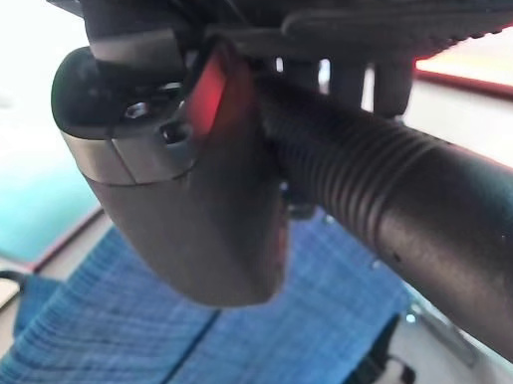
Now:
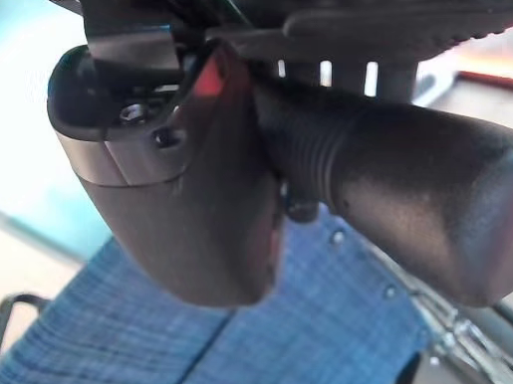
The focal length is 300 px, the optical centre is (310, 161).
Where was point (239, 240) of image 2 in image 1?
on the gripper
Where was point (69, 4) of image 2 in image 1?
on the gripper
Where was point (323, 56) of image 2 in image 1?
on the gripper
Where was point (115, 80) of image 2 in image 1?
on the gripper
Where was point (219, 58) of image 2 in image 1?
on the gripper
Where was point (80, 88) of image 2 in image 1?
on the gripper
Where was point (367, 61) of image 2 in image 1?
on the gripper
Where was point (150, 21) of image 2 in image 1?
on the gripper
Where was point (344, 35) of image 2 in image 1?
on the gripper
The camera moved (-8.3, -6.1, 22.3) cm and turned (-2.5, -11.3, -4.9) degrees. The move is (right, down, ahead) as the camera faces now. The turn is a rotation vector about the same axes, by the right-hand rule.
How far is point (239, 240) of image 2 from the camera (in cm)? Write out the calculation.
Match in image 1: it moves with the camera, so can't triangulate
Depth by eye ≈ 8.0 cm
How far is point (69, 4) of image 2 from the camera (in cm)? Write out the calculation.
Match in image 1: it moves with the camera, so can't triangulate
Depth by eye ≈ 6.2 cm
